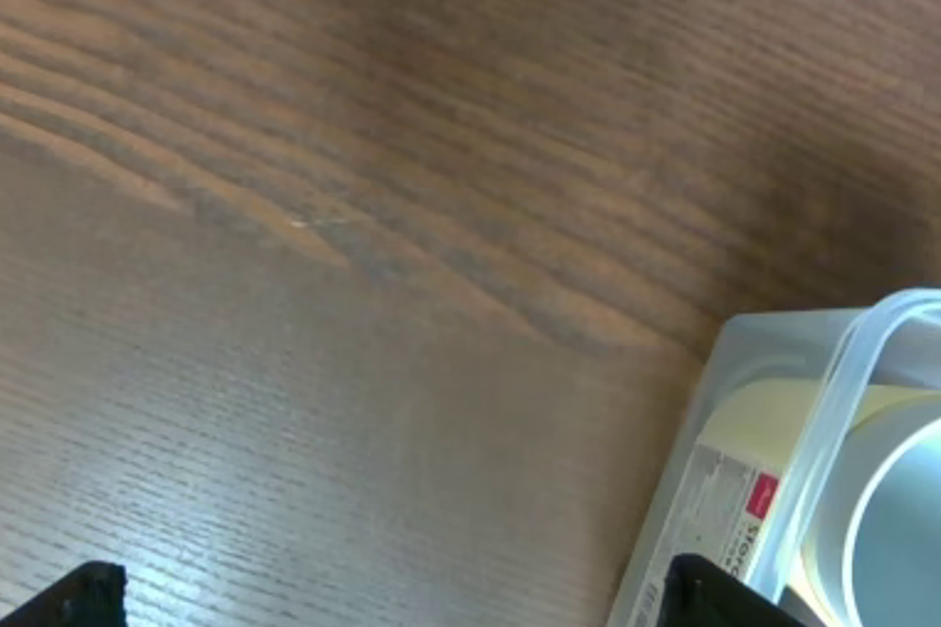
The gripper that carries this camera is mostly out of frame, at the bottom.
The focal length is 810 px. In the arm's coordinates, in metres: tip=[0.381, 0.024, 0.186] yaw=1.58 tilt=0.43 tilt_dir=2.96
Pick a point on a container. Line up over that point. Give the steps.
Container: at (939, 341)
Going straight down, the gripper lands at: (325, 394)
Error right in the picture ≈ 0.161 m
Error up in the picture ≈ 0.026 m
Picture right, in the arm's axes = (cos(yaw), sin(yaw)) = (cos(1.58), sin(1.58)) = (-0.009, 1.000)
Picture up, in the arm's axes = (-sin(yaw), cos(yaw)) = (-1.000, -0.009)
Move = error right · picture right + error up · picture up = 0.161 · (-0.009, 1.000) + 0.026 · (-1.000, -0.009) = (-0.027, 0.161) m
New position = tip + move = (0.381, 0.024) + (-0.027, 0.161) = (0.354, 0.185) m
Distance to move = √((-0.027)² + 0.161²) = 0.163 m
Lined up to begin with (within 0.02 m)? 0.163 ≥ 0.02, so no
